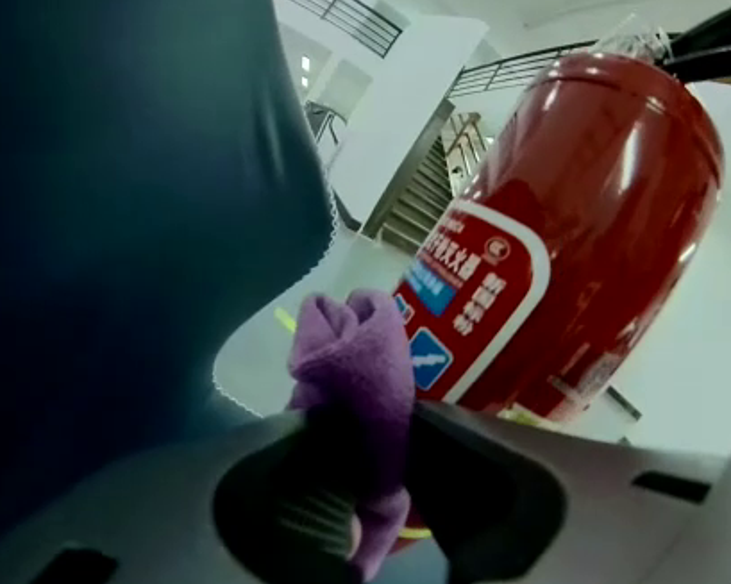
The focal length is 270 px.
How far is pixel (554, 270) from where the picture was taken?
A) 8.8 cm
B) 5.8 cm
A) 8.8 cm
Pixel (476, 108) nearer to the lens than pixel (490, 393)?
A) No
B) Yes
A) No
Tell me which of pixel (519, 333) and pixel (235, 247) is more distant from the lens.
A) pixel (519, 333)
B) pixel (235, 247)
B) pixel (235, 247)
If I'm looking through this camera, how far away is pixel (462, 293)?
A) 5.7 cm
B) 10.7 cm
B) 10.7 cm
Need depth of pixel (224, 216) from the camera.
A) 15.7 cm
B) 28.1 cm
A) 15.7 cm
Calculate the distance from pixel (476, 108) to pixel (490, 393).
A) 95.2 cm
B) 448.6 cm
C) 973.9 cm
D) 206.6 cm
B) 448.6 cm
